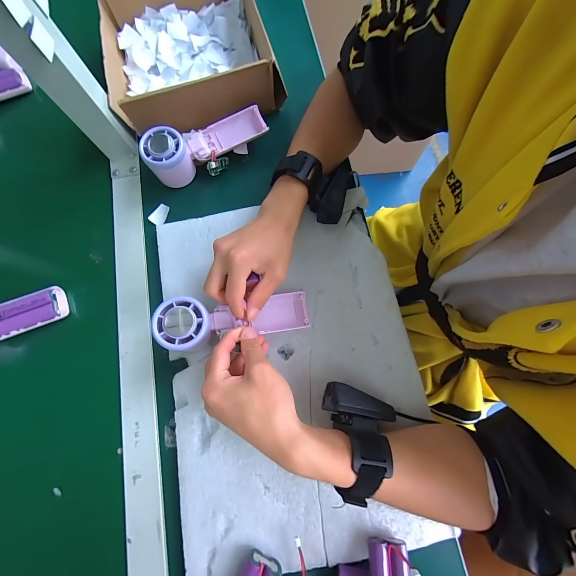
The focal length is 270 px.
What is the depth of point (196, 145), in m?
0.34
